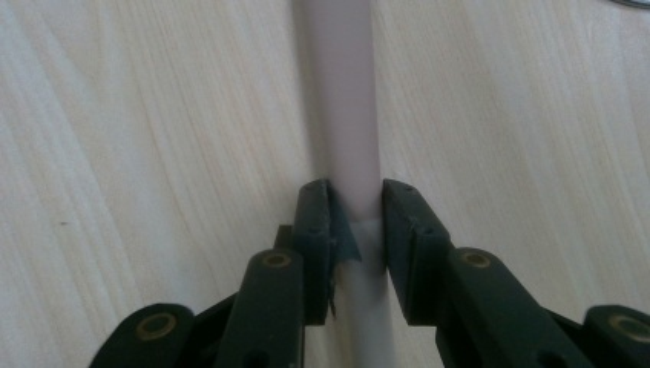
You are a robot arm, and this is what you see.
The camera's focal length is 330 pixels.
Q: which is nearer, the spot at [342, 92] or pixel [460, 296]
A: pixel [460, 296]
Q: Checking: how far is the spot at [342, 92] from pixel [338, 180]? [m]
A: 0.02 m
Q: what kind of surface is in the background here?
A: it's a pale surface with a light wood grain.
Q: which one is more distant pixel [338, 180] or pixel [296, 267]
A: pixel [338, 180]
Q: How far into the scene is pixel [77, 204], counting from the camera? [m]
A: 0.10 m
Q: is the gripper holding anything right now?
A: yes, its jaws are on either side of a long, pale, rod-like object.
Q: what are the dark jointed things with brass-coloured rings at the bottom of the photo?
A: they're the two fingers of the gripper.
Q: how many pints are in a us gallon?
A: 8 pints
